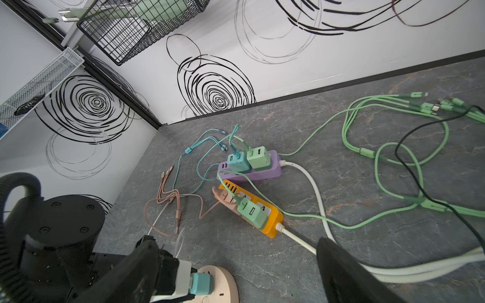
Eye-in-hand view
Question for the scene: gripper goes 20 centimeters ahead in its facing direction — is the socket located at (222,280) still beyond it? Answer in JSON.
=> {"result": false}
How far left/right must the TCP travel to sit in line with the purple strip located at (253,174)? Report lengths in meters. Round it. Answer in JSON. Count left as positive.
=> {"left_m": -0.04}
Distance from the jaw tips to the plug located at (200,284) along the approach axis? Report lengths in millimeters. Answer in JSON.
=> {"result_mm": 88}
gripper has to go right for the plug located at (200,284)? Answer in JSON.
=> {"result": false}
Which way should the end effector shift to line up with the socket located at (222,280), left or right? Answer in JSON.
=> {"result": "left"}
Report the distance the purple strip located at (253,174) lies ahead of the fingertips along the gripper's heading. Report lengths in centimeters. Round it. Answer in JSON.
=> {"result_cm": 25}
